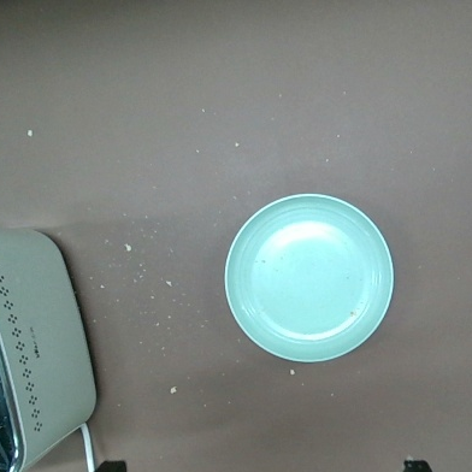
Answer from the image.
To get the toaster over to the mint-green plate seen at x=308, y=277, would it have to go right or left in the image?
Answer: right
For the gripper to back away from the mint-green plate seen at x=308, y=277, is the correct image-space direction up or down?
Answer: down
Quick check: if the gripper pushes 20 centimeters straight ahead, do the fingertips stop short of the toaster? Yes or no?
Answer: yes
